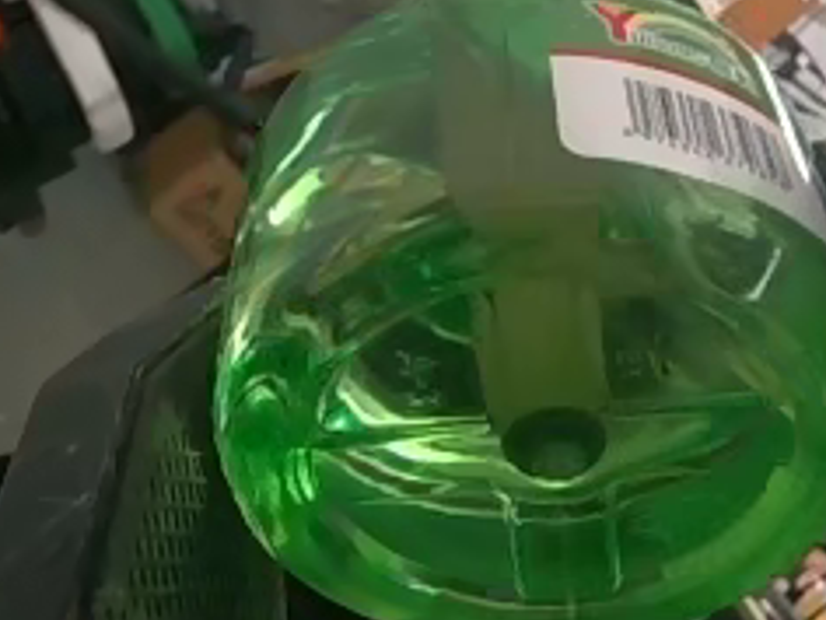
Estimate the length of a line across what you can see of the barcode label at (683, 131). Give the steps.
Actual size: about 1.8 cm
Opposite edges: (554, 88), (807, 172)
Size in pixels = sqrt((807 - 554)^2 + (172 - 88)^2) = 267 px
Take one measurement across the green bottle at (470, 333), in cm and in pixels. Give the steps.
Actual size: about 4.1 cm
Opposite edges: (219, 435), (816, 193)
Size in pixels = sqrt((816 - 219)^2 + (435 - 193)^2) = 644 px
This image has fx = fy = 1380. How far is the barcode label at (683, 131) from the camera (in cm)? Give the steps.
Distance = focal length * actual size / size in pixels = 1380 * 1.8 / 267 = 9.3 cm
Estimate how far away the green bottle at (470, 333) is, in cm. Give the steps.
Distance = focal length * actual size / size in pixels = 1380 * 4.1 / 644 = 8.8 cm
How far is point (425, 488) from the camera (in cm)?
9.4
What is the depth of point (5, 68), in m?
0.345
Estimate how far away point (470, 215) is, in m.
0.083
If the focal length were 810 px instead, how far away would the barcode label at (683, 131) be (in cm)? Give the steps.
Distance = focal length * actual size / size in pixels = 810 * 1.8 / 267 = 5.5 cm
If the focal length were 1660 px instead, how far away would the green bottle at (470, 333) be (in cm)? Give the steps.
Distance = focal length * actual size / size in pixels = 1660 * 4.1 / 644 = 10.6 cm
